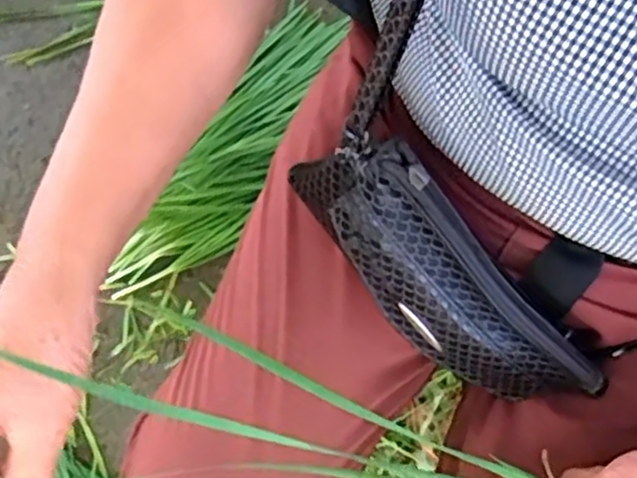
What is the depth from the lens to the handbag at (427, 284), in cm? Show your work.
Edge pixels: (291, 168), (602, 390)
True span parallel to the image plane ≈ 20.4 cm
Apparent span = √((602 - 291)² + (390 - 168)²) = 382 px
Focal length ≈ 690 px
Distance = focal length × true span / apparent span = 690 × 20.4 / 382 = 36.8 cm
